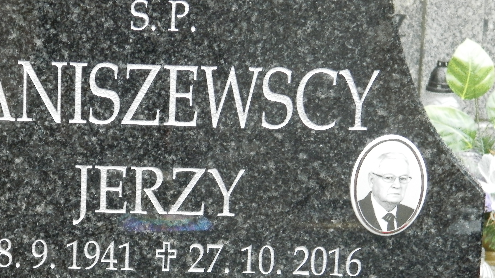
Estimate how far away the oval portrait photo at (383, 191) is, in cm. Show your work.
Opposite edges: (388, 134), (388, 235)
Real size ~ 14.5 cm
Size in the image = 235 - 134 = 101 px
Focal length ~ 2000 px
Depth = focal length * real size / size in the image = 2000 * 14.5 / 101 = 287.1 cm
